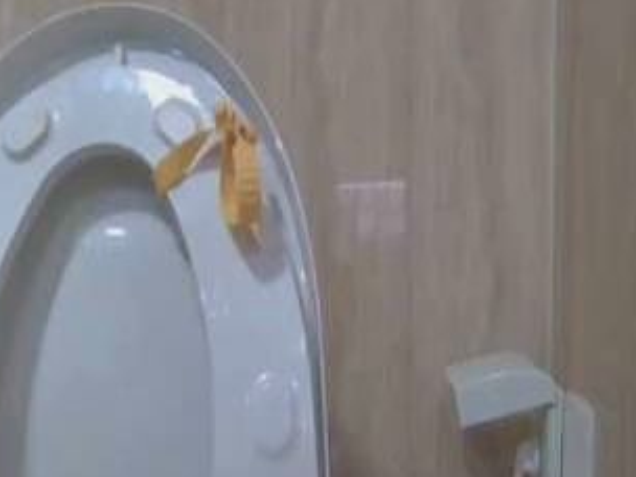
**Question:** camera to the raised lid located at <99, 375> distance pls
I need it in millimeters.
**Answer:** 597

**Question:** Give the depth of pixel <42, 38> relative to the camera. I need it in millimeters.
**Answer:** 628

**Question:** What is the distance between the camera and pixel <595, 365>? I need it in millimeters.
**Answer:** 731

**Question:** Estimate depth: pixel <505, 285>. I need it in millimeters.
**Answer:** 878

